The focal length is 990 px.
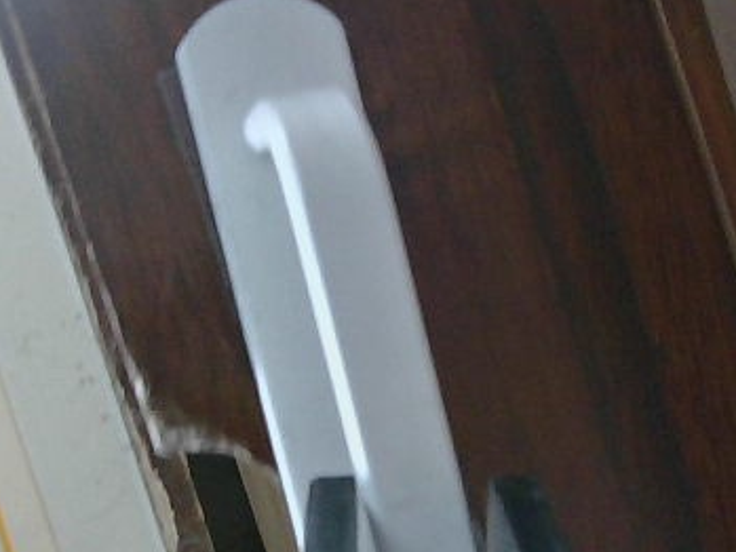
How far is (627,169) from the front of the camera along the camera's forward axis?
0.306 metres

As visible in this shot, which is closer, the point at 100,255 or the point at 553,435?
the point at 100,255

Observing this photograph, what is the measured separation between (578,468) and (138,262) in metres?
0.144

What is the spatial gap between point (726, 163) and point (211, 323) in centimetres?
16.6

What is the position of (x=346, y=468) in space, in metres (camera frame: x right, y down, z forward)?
(-0.004, 0.033, 0.167)

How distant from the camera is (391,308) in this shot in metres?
0.148

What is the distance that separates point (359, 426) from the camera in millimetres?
147

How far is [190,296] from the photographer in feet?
0.914

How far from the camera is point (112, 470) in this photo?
278 mm

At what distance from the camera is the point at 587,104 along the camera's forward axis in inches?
11.98

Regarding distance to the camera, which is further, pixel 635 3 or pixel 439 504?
pixel 635 3

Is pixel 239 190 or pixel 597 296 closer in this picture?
pixel 239 190

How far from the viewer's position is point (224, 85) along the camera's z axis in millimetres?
168

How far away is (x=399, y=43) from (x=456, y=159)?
3.8 centimetres

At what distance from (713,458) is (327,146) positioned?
0.682 feet

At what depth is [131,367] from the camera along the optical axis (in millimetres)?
274

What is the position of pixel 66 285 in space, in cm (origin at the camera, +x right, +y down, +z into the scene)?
(-8.5, 0.3, 27.8)

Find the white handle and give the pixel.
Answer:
(325, 411)
